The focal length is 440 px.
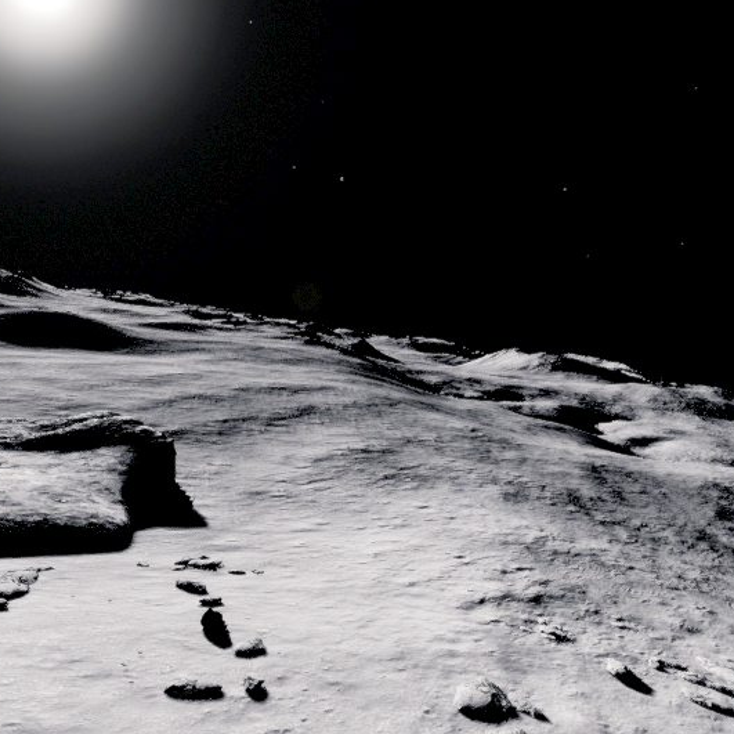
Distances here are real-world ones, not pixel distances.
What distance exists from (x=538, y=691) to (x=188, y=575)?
13689 mm

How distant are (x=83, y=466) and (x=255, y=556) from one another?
15885 millimetres

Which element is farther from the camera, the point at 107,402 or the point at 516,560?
the point at 107,402

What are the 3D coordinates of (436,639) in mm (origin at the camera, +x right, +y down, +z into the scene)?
(2329, 9195, 14373)

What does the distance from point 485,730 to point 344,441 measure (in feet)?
158

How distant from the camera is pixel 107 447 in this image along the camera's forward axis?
34189 millimetres

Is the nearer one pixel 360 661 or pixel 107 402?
pixel 360 661

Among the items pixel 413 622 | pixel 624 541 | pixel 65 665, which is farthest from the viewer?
pixel 624 541

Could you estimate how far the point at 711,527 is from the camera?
44051 mm

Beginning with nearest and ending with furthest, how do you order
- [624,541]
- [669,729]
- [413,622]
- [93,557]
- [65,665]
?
[65,665], [669,729], [413,622], [93,557], [624,541]

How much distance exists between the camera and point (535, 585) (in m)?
22.1

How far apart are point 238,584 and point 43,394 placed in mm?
60609

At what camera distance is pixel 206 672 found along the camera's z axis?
1022cm

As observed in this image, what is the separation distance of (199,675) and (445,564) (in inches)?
632

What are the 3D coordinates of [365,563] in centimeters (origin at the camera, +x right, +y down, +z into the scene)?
(-4, 1033, 2255)

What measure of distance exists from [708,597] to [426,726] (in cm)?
2525

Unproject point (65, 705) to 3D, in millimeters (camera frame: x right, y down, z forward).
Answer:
(-5581, 6342, 8108)

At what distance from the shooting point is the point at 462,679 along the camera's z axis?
1190 cm

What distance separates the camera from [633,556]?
3124cm

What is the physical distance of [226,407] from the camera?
69.0 meters

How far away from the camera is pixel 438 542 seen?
89.4ft

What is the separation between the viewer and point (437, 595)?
62.8 feet

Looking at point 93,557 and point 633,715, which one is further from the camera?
point 93,557
